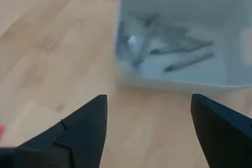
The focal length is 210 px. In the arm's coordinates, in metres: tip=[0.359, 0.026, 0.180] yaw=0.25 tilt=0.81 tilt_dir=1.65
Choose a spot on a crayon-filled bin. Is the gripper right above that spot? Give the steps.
Crayon-filled bin: pixel (188, 40)
Where the gripper would land: (115, 143)
Error right in the image: about 0.116 m
Error up in the image: about 0.163 m
Image right, in the arm's axes = (cos(yaw), sin(yaw)) = (cos(0.25), sin(0.25)) = (0.969, 0.247)
Image up, in the arm's axes = (-sin(yaw), cos(yaw)) = (-0.247, 0.969)
Move = error right * image right + error up * image up = 0.116 * (0.969, 0.247) + 0.163 * (-0.247, 0.969) = (0.072, 0.187) m
New position = tip + move = (0.359, 0.026) + (0.072, 0.187) = (0.431, 0.213) m
Length of the move = sqrt(0.072^2 + 0.187^2) = 0.200 m
Lined up (within 0.02 m)? 0.200 >= 0.02, so no
